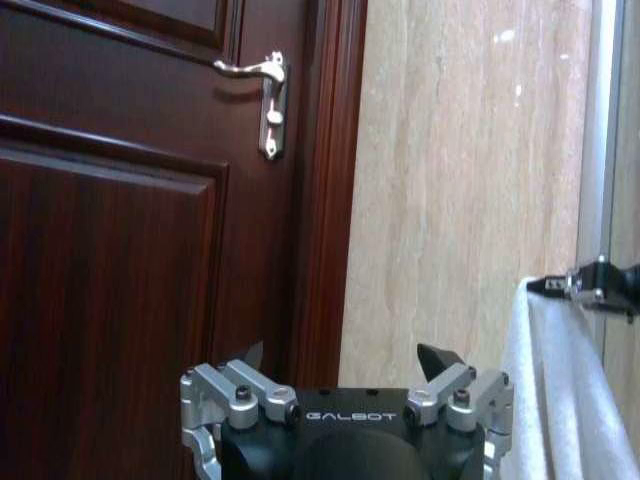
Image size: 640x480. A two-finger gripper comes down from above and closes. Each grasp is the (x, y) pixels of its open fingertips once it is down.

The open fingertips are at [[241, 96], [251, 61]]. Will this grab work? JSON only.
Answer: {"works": true}

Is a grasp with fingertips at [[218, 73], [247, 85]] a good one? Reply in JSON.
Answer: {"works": false, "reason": "too_narrow"}

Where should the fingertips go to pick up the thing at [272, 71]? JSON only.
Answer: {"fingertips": [[257, 98], [258, 55]]}

